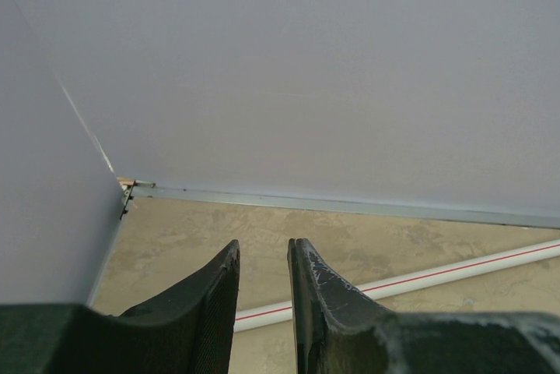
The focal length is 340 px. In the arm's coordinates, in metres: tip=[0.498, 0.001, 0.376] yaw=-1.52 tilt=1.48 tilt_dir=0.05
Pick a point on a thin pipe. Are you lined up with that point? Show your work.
Thin pipe: pixel (268, 315)
Where the gripper would land if lowered straight down: below the picture
Error right in the picture ~ 0.001 m
Error up in the picture ~ 0.074 m
Picture right, in the arm's axes = (cos(yaw), sin(yaw)) = (cos(-1.52), sin(-1.52)) = (0.051, -0.999)
Picture up, in the arm's axes = (-sin(yaw), cos(yaw)) = (0.999, 0.051)
Move = error right * picture right + error up * picture up = 0.001 * (0.051, -0.999) + 0.074 * (0.999, 0.051) = (0.074, 0.003) m
New position = tip + move = (0.498, 0.001) + (0.074, 0.003) = (0.572, 0.004) m
Length of the move = sqrt(0.074**2 + 0.003**2) = 0.074 m
Lined up (within 0.02 m)? 0.074 >= 0.02, so no
